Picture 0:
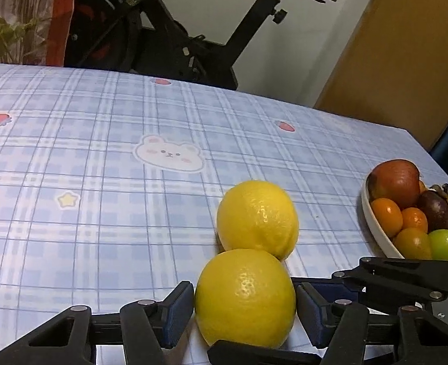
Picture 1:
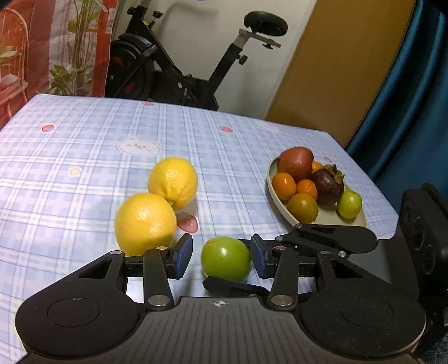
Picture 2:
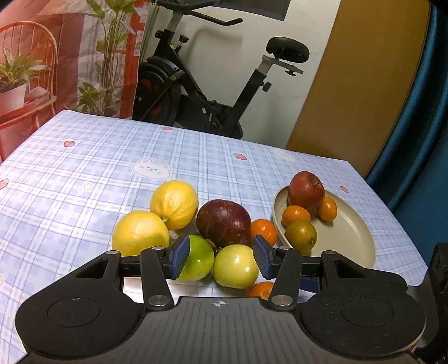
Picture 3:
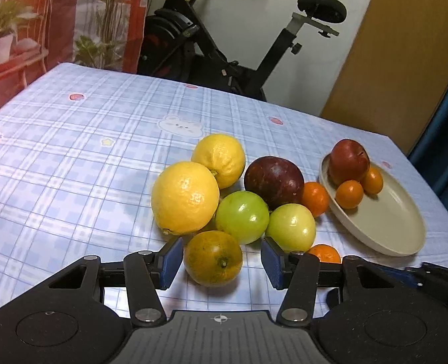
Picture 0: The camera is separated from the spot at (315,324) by 10.0 cm.
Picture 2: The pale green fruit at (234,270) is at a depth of 18.6 cm.
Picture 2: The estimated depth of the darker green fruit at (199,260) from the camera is 18.5 cm.
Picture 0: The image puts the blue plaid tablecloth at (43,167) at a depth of 22.1 cm.
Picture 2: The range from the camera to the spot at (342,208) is 34.8 cm.
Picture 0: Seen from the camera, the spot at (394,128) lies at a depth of 61.6 cm.
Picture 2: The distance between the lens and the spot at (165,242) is 18.8 cm.
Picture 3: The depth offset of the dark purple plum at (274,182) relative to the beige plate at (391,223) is -7.2 cm.
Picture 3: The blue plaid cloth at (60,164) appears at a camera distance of 23.1 cm.
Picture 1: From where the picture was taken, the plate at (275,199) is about 26.7 cm away.
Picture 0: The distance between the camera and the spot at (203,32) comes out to 122.0 cm.
